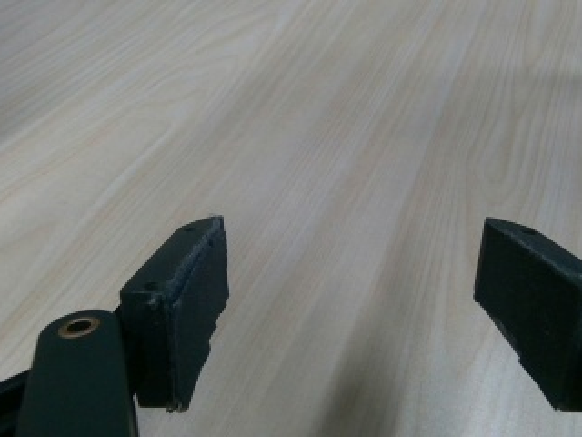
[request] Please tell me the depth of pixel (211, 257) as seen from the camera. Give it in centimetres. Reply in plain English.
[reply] Relative to the camera, pixel (211, 257) sits at a depth of 9.1 centimetres.
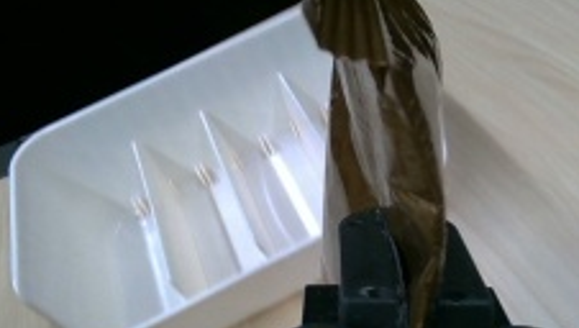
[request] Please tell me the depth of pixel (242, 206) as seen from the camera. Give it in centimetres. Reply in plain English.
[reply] Relative to the camera, pixel (242, 206) sits at a depth of 38.1 centimetres.
